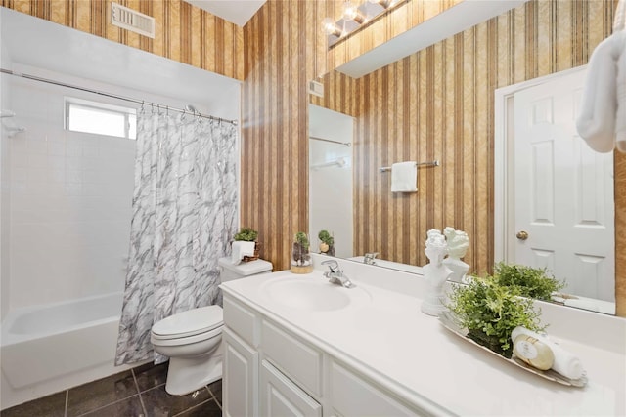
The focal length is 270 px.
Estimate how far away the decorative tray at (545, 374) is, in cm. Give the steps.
Opposite edges: (439, 319), (584, 385)
True size ≈ 34.4 cm
Apparent size = √((584 − 439)² + (385 − 319)²) = 159 px
Depth = focal length × true size ÷ apparent size = 270 × 34.4 ÷ 159 = 58.4 cm
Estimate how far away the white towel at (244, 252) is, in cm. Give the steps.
Opposite edges: (231, 252), (254, 252)
True size ≈ 16.6 cm
Apparent size = 254 − 231 = 23 px
Depth = focal length × true size ÷ apparent size = 270 × 16.6 ÷ 23 = 194.9 cm
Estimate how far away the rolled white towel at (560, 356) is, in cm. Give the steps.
Opposite edges: (511, 339), (584, 370)
True size ≈ 16.5 cm
Apparent size = √((584 − 511)² + (370 − 339)²) = 79 px
Depth = focal length × true size ÷ apparent size = 270 × 16.5 ÷ 79 = 56.4 cm
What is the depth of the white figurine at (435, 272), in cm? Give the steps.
Opposite edges: (439, 230), (434, 316)
True size ≈ 30.0 cm
Apparent size = √((439 − 434)² + (316 − 230)²) = 86 px
Depth = focal length × true size ÷ apparent size = 270 × 30.0 ÷ 86 = 94.2 cm
